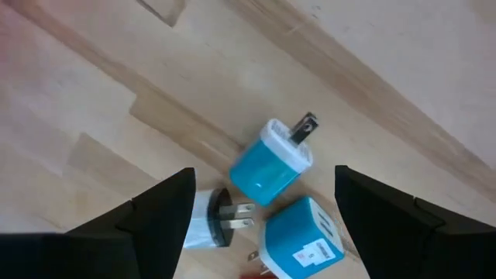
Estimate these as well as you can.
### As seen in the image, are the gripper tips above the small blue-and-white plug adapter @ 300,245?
Yes.

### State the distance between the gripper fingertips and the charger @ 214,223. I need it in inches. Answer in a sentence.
The distance separating the charger @ 214,223 from the fingertips is 2.0 in.

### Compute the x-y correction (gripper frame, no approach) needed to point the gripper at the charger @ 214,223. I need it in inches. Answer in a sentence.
To line the gripper up with the charger @ 214,223 in its own frame, it should move 1.1 in to the left and 1.5 in down.

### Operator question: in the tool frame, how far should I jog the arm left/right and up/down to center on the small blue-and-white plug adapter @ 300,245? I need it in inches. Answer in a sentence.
In the gripper's frame, pointing the fingers straight at the small blue-and-white plug adapter @ 300,245 calls for a shift of 0.7 in to the right and 1.7 in down.

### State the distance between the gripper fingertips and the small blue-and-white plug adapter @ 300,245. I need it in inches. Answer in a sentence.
The distance separating the small blue-and-white plug adapter @ 300,245 from the fingertips is 1.9 in.

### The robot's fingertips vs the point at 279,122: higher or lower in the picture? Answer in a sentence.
In the picture, the robot's fingertips appear lower than the point at 279,122.

